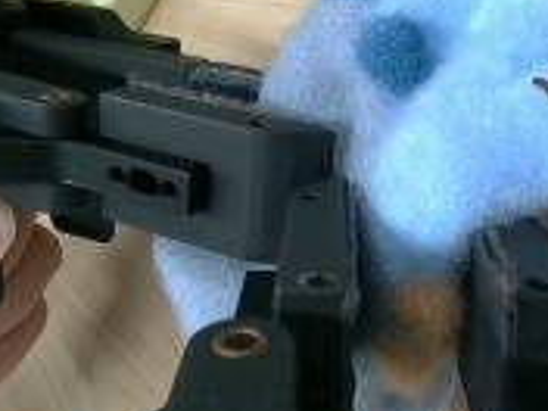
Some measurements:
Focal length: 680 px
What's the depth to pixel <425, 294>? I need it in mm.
87 millimetres
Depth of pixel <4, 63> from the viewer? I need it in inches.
6.4 inches
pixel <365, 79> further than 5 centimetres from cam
Yes
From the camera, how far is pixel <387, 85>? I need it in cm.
9.8 centimetres
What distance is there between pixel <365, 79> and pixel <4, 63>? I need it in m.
0.101 metres
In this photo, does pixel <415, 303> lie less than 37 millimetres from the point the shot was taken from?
No
